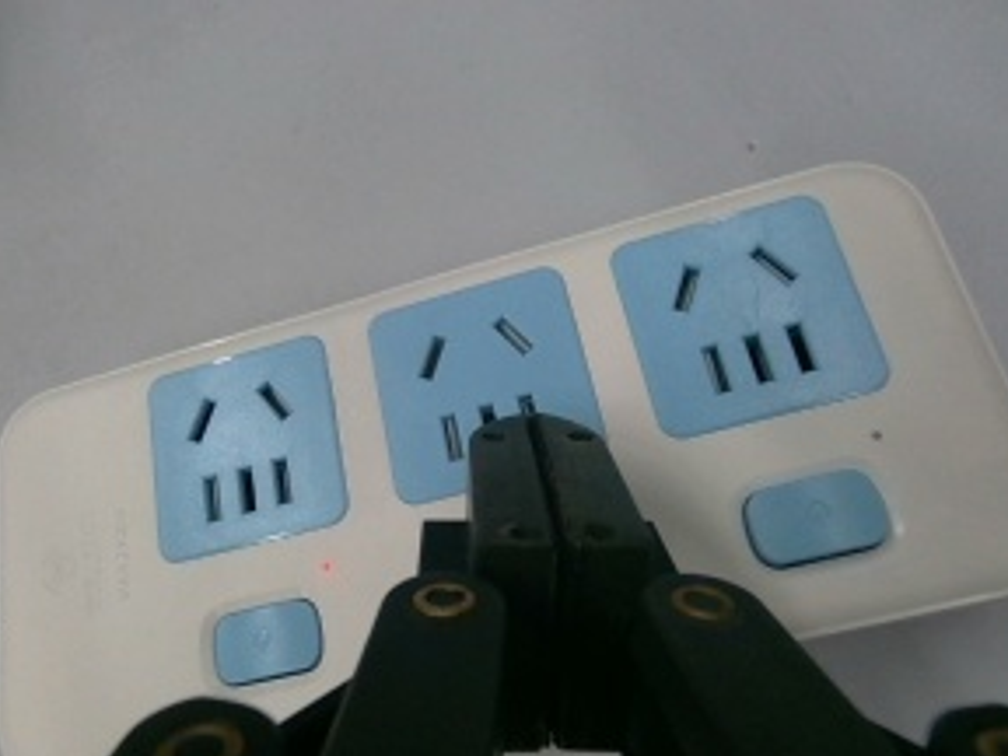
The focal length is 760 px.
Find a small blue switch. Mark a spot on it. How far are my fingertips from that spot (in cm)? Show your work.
Where the fingertips would meet: at (510, 464), depth ≈ 11.2 cm
Small blue switch: at (813, 516), depth ≈ 10.7 cm
Forward = object depth - fingertip depth = 10.7 - 11.2 = -0.5 cm
Right of the fingertips ≈ 4.2 cm
Down from the fingertips ≈ 0.7 cm
Total distance = √(forward² + right² + down²) = √((-0.5)² + 4.2² + 0.7²) = 4.3 cm
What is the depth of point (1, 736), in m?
0.126
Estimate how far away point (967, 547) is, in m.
0.102
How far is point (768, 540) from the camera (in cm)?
10.7
